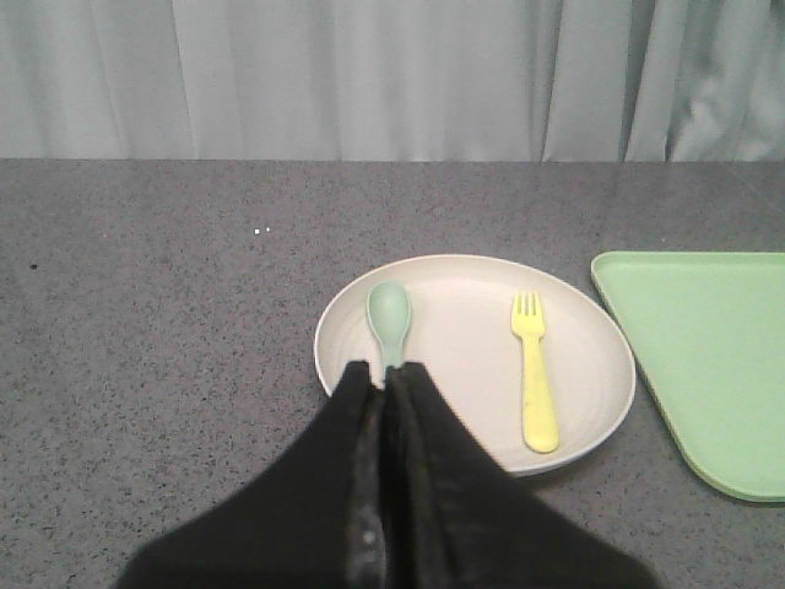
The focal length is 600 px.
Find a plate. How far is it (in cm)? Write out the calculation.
Position in the image: (461, 338)
Endpoints: (340, 291), (625, 414)
Size in the image = sqrt((625 - 340)^2 + (414 - 291)^2) = 310 px
Physical size ≈ 22.2 cm
Distance = focal length * physical size / size in the image = 600 * 22.2 / 310 = 43.0 cm
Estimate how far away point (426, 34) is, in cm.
68.0
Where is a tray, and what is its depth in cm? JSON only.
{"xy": [699, 315], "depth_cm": 50.3}
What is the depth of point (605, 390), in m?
0.418
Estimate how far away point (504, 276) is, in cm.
51.4
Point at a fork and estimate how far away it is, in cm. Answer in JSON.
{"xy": [541, 428], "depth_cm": 38.6}
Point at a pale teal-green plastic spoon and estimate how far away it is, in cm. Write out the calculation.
Position in the image: (388, 303)
Endpoints: (369, 325), (409, 325)
Size in the image = 409 - 369 = 40 px
Physical size ≈ 3.1 cm
Distance = focal length * physical size / size in the image = 600 * 3.1 / 40 = 46.5 cm
